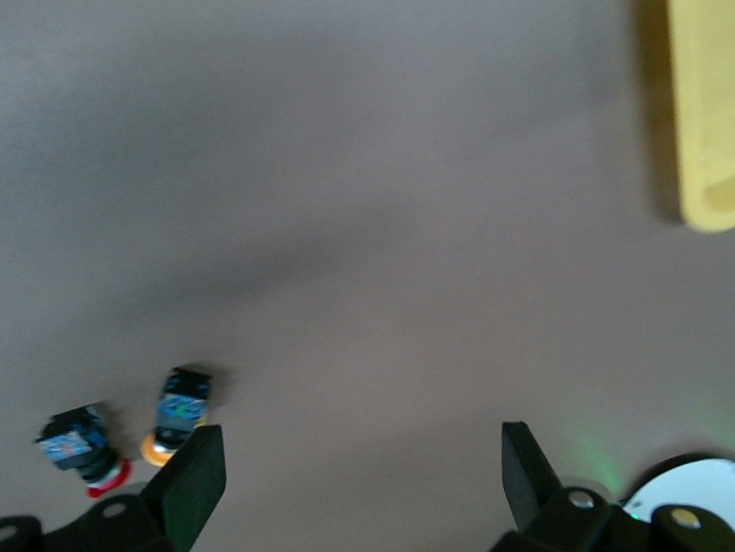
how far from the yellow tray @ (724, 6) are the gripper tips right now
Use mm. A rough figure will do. 346 mm from the fingertips.
